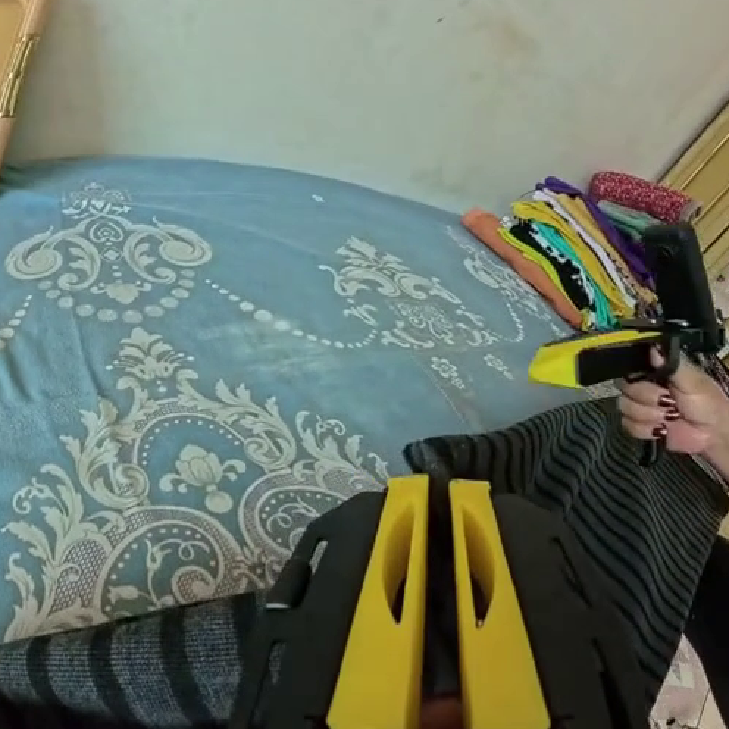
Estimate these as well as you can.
Is the point at (x=648, y=513) nearer than 20 cm to the camera or not? Write 1 for yes and 0 for no.
Answer:
0
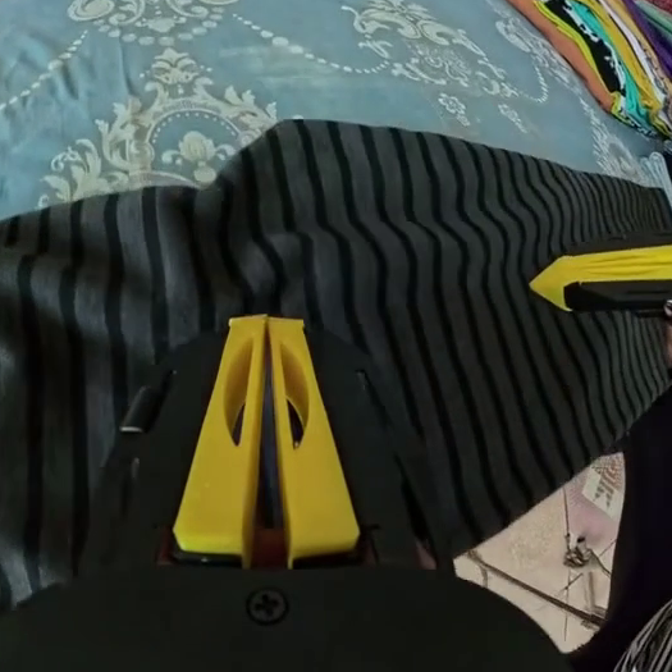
Is the point at (x=403, y=373) nearer than 45 cm to the camera or not? Write 1 for yes and 0 for no.
Answer:
1
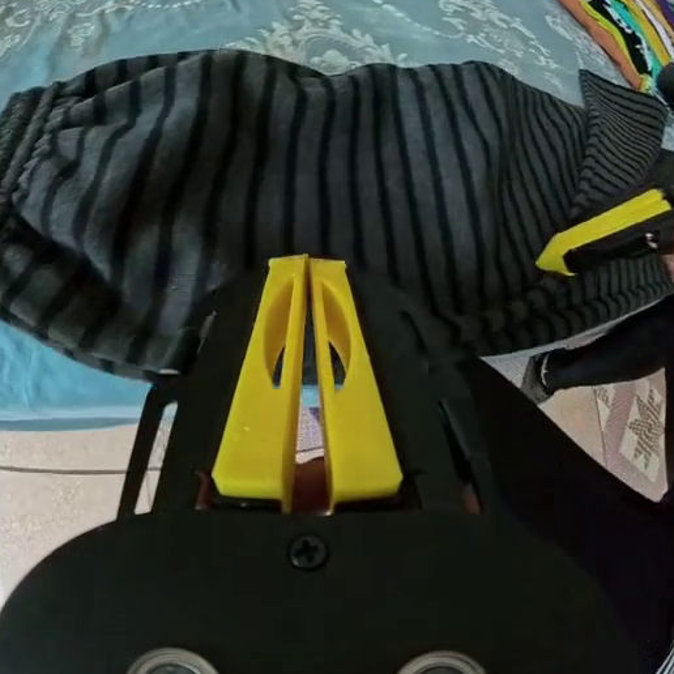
Is the point at (x=485, y=16) nearer than 91 cm to the camera or not? Write 1 for yes and 0 for no.
Answer:
1
